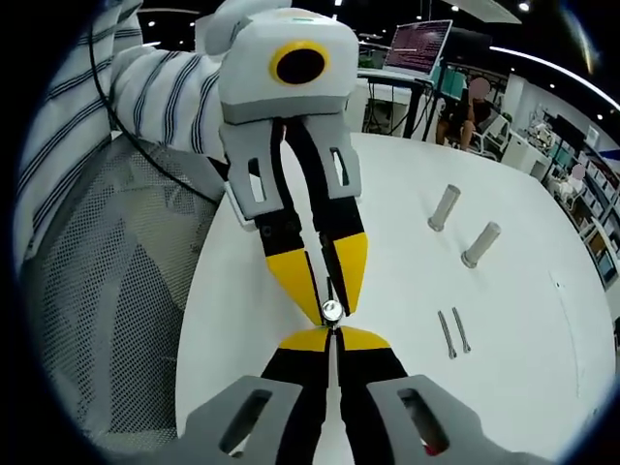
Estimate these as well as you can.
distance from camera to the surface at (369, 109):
168.0cm
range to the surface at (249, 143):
10.3cm
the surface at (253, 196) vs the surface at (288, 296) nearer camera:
the surface at (253, 196)
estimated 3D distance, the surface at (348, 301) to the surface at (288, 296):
8.8cm
